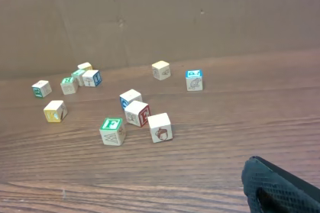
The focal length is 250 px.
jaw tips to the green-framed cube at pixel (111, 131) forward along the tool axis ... 23.8 centimetres
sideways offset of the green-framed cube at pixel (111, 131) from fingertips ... left 2.3 centimetres
